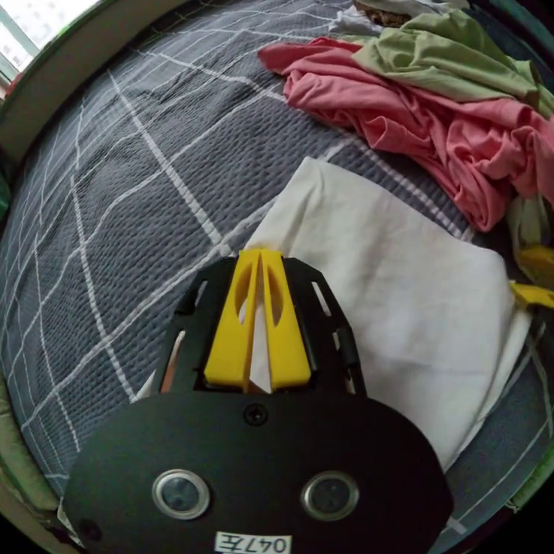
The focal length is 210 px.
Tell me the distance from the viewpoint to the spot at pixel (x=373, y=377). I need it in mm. 154 mm
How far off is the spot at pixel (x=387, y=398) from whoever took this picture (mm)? 150 mm
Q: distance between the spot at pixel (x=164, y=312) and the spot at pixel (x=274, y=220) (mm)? 148 mm
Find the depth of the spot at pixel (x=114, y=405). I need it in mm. 187 mm
